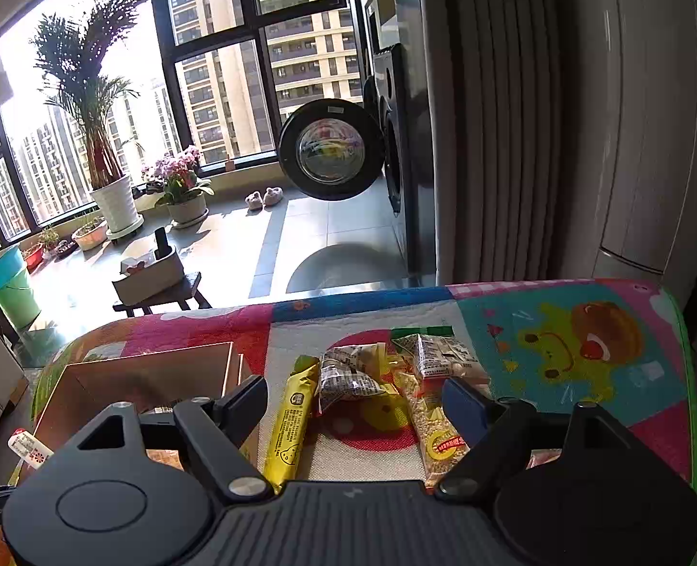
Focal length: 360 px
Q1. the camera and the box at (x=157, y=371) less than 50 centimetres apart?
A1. Yes

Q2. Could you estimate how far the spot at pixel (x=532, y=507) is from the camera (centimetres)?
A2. Approx. 4.5 centimetres

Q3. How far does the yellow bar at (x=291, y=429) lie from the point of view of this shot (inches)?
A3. Approx. 9.7 inches

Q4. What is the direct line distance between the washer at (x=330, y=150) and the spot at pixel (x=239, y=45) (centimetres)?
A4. Approx. 125.1 centimetres

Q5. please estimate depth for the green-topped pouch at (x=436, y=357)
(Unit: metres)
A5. Approx. 0.268 metres

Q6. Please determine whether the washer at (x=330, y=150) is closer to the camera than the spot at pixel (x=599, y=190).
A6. No

